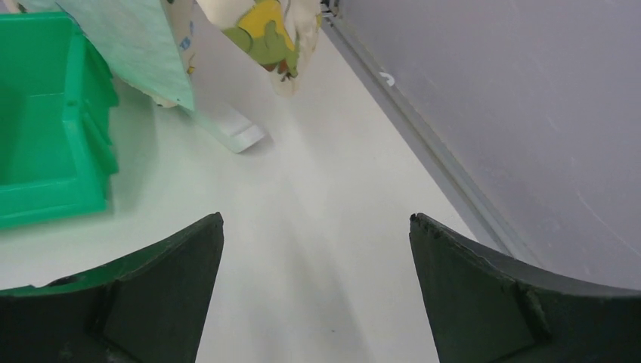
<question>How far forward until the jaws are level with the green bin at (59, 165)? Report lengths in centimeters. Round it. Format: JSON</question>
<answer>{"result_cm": 10}</answer>
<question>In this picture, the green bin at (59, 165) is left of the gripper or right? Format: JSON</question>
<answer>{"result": "left"}</answer>
